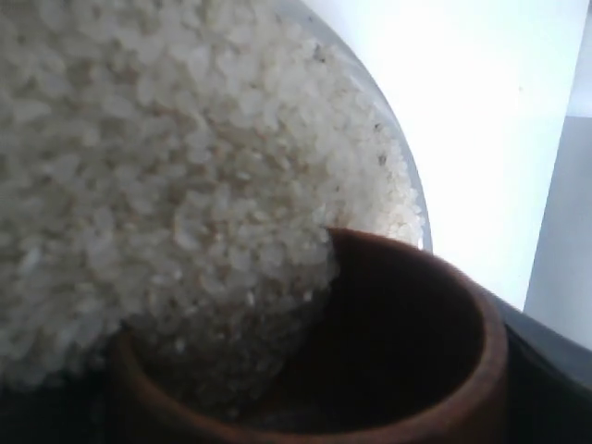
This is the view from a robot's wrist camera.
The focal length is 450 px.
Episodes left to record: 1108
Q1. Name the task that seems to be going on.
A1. Transferring rice with a cup

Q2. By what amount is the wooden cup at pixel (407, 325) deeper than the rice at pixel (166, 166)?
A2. 3.0cm.

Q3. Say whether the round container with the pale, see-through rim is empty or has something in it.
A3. It has a lot of white grains in it.

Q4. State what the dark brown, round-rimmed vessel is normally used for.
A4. It is normally used for holding drinks or other contents.

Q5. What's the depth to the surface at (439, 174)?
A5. 23.8cm.

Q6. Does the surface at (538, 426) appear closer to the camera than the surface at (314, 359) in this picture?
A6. Yes.

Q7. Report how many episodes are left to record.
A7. 1108 episodes

